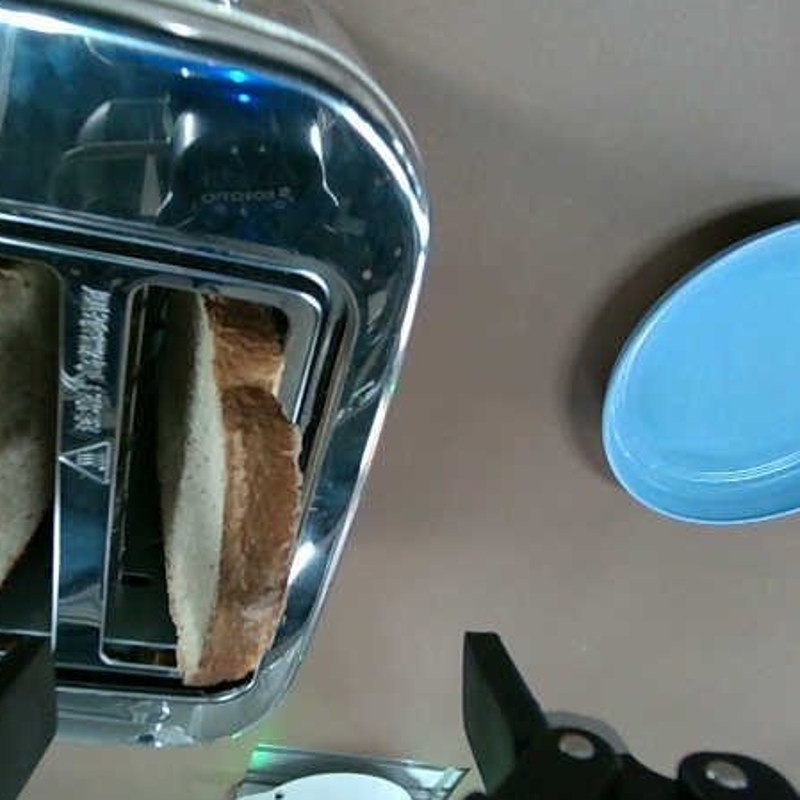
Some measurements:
Q1. Left or right of the claw is the blue plate seen at (756, 371)?
[a] left
[b] right
A1. [b]

Q2. How big a vertical shift, in the end effector's frame, aims the gripper at the blue plate seen at (756, 371)?
[a] 5.1 cm down
[b] 5.1 cm up
A2. [b]

Q3. Question for the scene: gripper goes 34 cm ahead in its facing direction — is the blue plate seen at (756, 371) still beyond it?
[a] No
[b] Yes
A3. [a]

